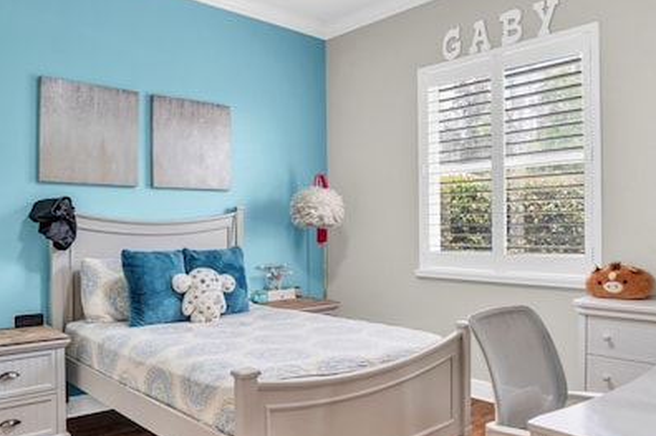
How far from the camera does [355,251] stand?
475 cm

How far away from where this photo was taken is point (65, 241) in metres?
3.25

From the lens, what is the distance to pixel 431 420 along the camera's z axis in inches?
103

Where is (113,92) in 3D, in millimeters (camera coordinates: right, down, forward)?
(-1429, -835, 3622)

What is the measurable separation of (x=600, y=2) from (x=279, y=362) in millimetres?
2790

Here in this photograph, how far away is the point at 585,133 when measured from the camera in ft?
11.1

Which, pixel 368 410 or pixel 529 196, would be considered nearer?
pixel 368 410

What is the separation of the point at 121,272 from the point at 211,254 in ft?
1.87

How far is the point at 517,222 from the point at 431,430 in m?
1.65

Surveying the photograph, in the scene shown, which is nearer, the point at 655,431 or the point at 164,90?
the point at 655,431

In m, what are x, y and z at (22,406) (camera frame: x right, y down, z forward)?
(-1.58, 0.98, 2.76)

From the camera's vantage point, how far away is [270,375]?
7.04ft

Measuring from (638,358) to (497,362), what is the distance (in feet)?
4.59

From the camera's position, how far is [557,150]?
11.5ft

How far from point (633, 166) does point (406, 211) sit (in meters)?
1.62

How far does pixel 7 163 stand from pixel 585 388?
3.49m

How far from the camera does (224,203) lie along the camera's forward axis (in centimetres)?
427

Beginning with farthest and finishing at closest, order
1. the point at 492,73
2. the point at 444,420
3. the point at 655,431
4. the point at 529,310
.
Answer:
the point at 492,73
the point at 444,420
the point at 529,310
the point at 655,431

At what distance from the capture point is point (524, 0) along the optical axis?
12.0 feet

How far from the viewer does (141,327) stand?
10.0ft

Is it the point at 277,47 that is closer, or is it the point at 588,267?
the point at 588,267

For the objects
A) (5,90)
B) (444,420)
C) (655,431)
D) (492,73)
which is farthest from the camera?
(492,73)

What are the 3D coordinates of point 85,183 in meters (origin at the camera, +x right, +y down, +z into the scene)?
(-1.56, -0.22, 3.48)
